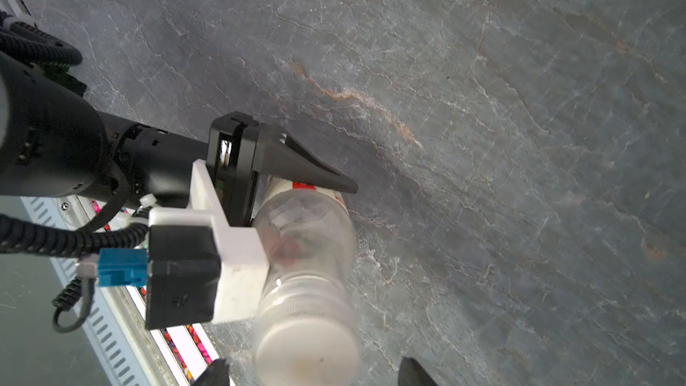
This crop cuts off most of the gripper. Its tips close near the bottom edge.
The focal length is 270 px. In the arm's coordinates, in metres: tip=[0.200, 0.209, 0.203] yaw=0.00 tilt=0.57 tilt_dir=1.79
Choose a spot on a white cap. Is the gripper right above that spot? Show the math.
White cap: pixel (312, 310)
Spot straight below the gripper: (312, 375)
Offset right in the picture ≈ 0.000 m
Offset up in the picture ≈ 0.022 m
Picture right, in the arm's axes = (cos(yaw), sin(yaw)) = (cos(0.00), sin(0.00)) = (1.000, 0.000)
Picture up, in the arm's axes = (-sin(yaw), cos(yaw)) = (0.000, 1.000)
Move = offset right × picture right + offset up × picture up = 0.000 × (1.000, 0.000) + 0.022 × (0.000, 1.000) = (0.000, 0.022) m
Goal = tip + move = (0.200, 0.209) + (0.000, 0.022) = (0.200, 0.231) m
Distance to move = √(0.000² + 0.022²) = 0.022 m
Lined up (within 0.02 m)? 0.022 ≥ 0.02, so no
